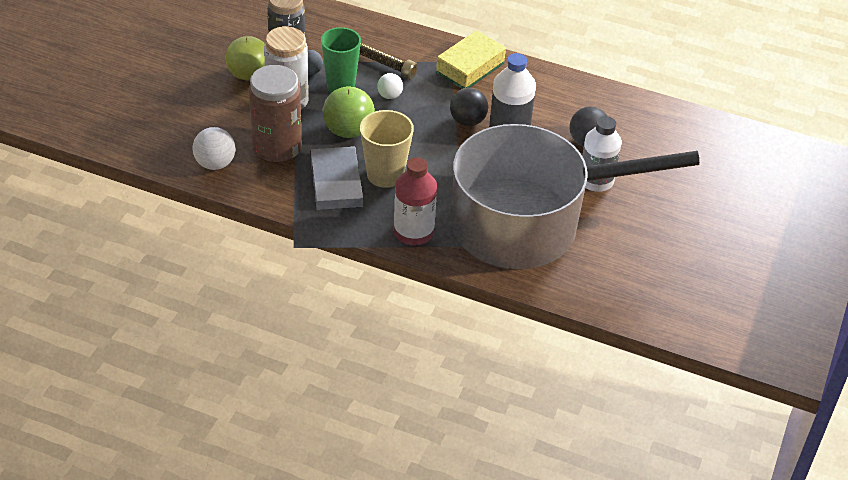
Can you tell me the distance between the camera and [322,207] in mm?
2200

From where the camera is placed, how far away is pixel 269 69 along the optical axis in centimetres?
221.0

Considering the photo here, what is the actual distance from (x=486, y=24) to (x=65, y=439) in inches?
62.75

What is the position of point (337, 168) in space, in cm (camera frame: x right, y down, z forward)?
(-13.6, -11.2, 224.0)

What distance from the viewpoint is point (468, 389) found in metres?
2.877

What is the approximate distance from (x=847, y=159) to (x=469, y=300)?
96.3cm

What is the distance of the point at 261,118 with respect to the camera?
7.235 ft

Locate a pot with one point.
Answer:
(528, 186)

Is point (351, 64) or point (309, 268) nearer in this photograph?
point (351, 64)

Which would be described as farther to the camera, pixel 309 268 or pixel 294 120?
pixel 309 268

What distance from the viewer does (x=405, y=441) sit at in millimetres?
2782

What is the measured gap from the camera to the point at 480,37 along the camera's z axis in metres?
2.458

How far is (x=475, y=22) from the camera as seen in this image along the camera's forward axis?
371.2 cm

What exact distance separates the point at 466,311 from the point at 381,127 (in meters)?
0.866

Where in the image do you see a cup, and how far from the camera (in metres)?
(386, 146), 2.164 metres

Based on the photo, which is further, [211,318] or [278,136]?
[211,318]

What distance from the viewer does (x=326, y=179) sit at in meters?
2.222

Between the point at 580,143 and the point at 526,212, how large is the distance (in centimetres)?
17.3

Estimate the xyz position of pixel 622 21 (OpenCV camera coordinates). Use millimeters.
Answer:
(521, -574, 3740)
